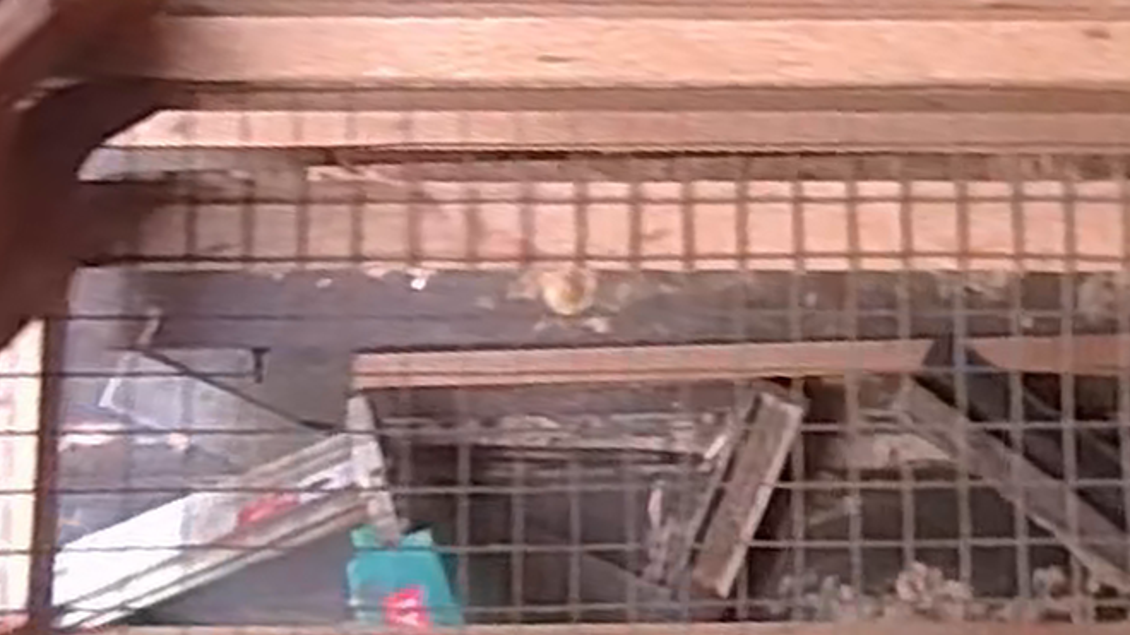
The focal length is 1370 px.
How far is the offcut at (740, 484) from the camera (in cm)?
64.1
